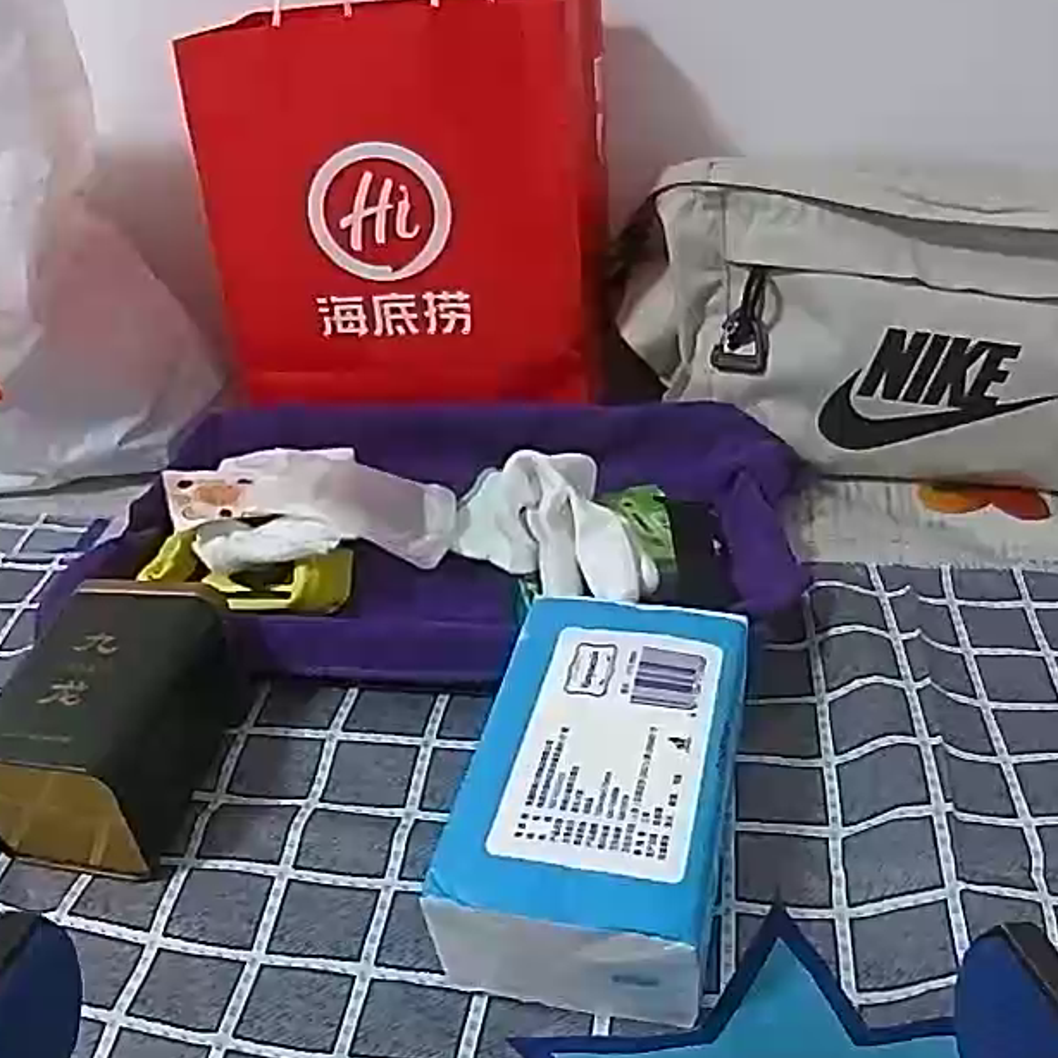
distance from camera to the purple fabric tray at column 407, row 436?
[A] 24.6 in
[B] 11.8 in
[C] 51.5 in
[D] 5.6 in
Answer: A
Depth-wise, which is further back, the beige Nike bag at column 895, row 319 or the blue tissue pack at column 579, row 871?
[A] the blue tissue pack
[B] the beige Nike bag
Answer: B
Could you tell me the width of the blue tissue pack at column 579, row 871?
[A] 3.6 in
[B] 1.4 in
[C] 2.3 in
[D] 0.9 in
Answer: A
